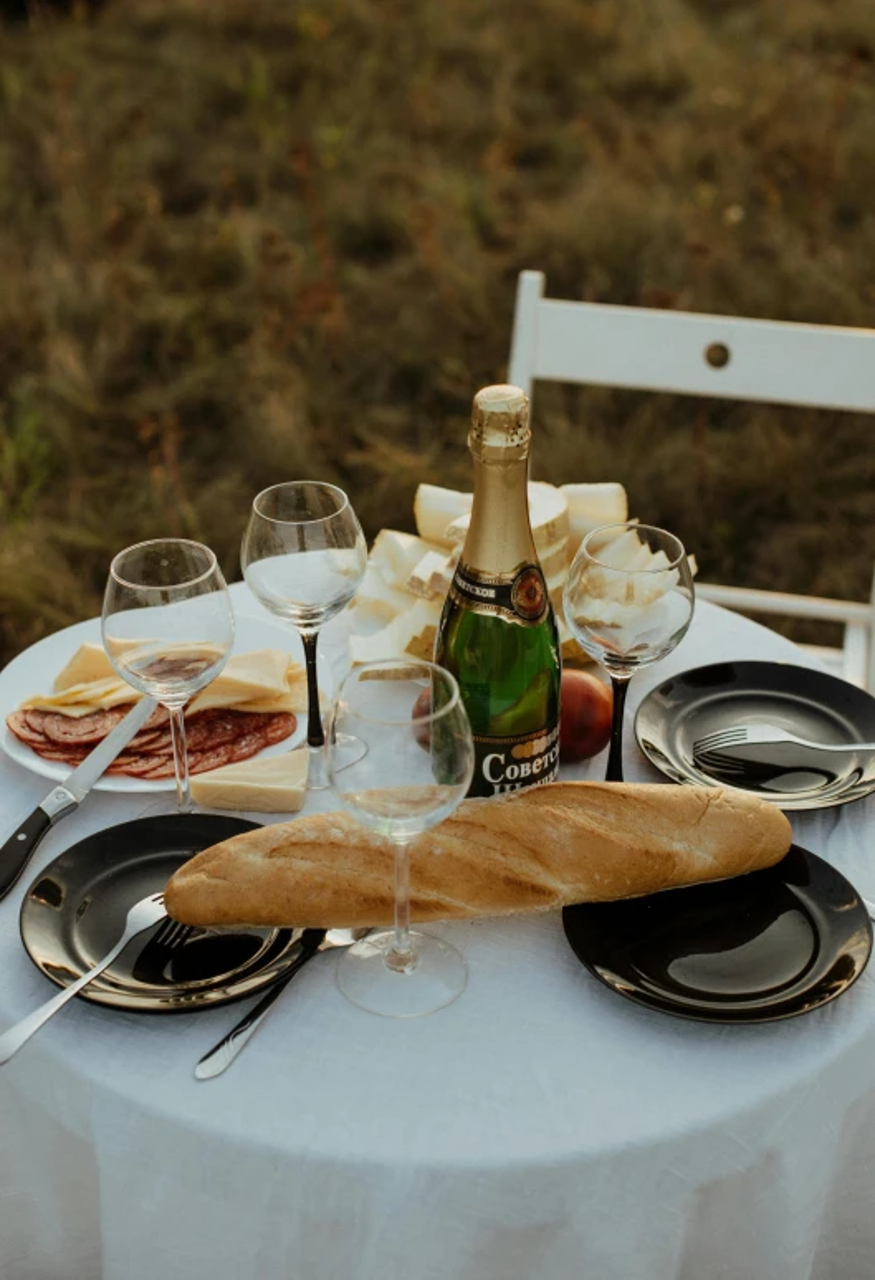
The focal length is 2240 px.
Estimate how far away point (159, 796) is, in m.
1.56
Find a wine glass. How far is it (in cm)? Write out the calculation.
Pixel: (401, 814)
Opposite edges: (401, 1016), (404, 659)
Size in the image = sqrt((404 - 401)^2 + (1016 - 659)^2) = 357 px
Physical size: about 20.5 cm
Depth = focal length * physical size / size in the image = 2240 * 20.5 / 357 = 128.6 cm
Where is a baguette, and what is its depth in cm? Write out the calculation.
Pixel: (483, 857)
Opposite edges: (166, 892), (786, 822)
Size in the image = sqrt((786 - 166)^2 + (892 - 822)^2) = 624 px
Physical size: about 38.9 cm
Depth = focal length * physical size / size in the image = 2240 * 38.9 / 624 = 139.6 cm
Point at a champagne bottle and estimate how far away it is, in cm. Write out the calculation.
Pixel: (502, 611)
Opposite edges: (495, 389), (511, 789)
Size in the image = sqrt((511 - 495)^2 + (789 - 389)^2) = 400 px
Physical size: about 27.3 cm
Depth = focal length * physical size / size in the image = 2240 * 27.3 / 400 = 152.9 cm
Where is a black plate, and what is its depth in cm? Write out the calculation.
Pixel: (731, 945)
Opposite edges: (576, 955), (870, 931)
Size in the image = sqrt((870 - 576)^2 + (955 - 931)^2) = 295 px
Physical size: about 18.2 cm
Depth = focal length * physical size / size in the image = 2240 * 18.2 / 295 = 138.2 cm
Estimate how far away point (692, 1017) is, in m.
1.32
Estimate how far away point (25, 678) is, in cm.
166.7
